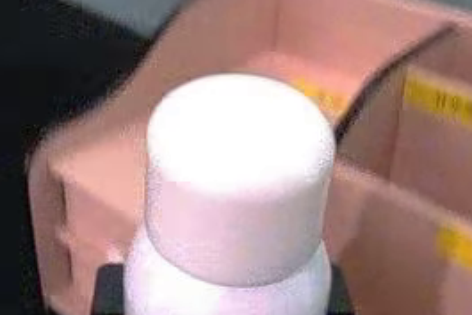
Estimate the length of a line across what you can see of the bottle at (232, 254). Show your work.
Actual size ~ 3.7 cm
Endpoints: (131, 252), (327, 257)
Apparent size = sqrt((327 - 131)**2 + (257 - 252)**2) = 196 px
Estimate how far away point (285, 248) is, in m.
0.12
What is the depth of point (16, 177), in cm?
45.2
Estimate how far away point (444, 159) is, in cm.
31.1
